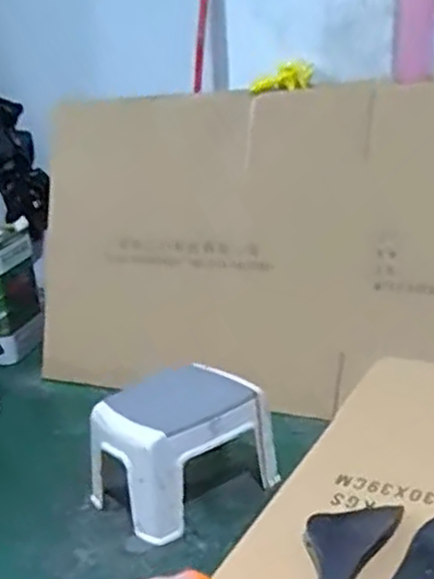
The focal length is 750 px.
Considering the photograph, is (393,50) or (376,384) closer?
(376,384)

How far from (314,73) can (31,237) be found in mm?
786

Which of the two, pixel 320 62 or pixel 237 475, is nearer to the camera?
pixel 237 475

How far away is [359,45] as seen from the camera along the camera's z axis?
5.654 feet

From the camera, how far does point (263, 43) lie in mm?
1773

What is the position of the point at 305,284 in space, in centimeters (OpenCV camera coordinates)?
(18.9, -0.4, 168.1)

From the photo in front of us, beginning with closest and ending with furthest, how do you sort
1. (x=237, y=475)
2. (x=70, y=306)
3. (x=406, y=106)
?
(x=237, y=475)
(x=406, y=106)
(x=70, y=306)

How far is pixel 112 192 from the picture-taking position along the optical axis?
1.781 m

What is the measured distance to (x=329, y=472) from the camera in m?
0.730

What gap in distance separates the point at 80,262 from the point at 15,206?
0.373 m

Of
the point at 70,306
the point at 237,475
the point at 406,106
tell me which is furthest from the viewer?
the point at 70,306

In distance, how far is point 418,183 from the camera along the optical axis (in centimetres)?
159.0

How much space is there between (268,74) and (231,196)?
25.9 centimetres

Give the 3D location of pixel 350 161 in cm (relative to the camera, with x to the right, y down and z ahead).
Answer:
(26.7, -24.8, 164.2)

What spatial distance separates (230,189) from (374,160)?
300 millimetres

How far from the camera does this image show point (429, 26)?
5.389 ft

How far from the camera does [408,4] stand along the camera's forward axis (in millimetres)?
1646

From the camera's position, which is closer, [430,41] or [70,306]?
[430,41]

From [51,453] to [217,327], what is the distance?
0.475 metres

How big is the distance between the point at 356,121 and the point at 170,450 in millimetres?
790

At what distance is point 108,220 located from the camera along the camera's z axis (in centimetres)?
178.7

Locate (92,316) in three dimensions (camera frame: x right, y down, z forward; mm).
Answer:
(-302, 68, 1810)

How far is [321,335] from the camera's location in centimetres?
166.3
